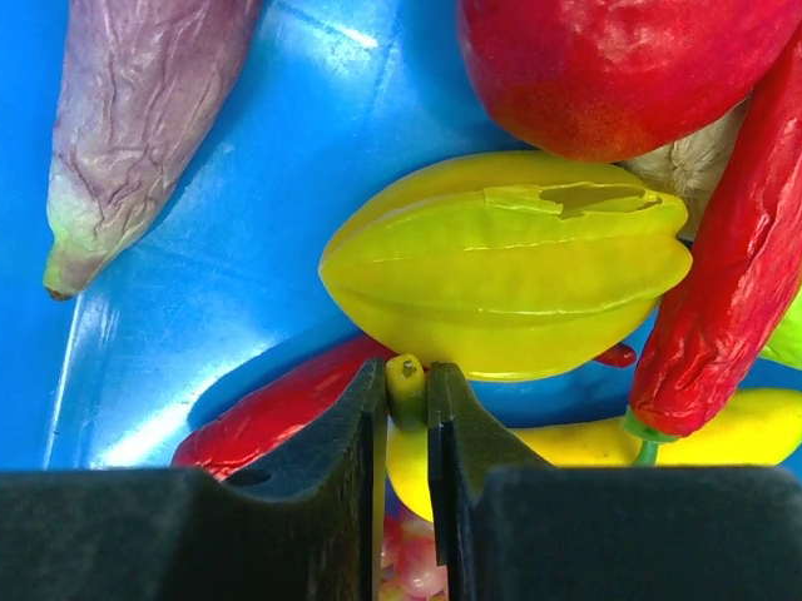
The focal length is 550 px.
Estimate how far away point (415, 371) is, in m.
0.136
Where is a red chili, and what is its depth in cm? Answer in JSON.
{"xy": [723, 309], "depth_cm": 14.2}
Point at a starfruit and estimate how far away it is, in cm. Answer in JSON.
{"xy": [509, 259], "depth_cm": 13.4}
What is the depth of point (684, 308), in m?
0.147
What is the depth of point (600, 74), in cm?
10.7
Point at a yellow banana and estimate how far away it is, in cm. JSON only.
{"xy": [760, 428], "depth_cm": 19.1}
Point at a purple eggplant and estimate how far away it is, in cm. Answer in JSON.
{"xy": [154, 50], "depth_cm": 11.1}
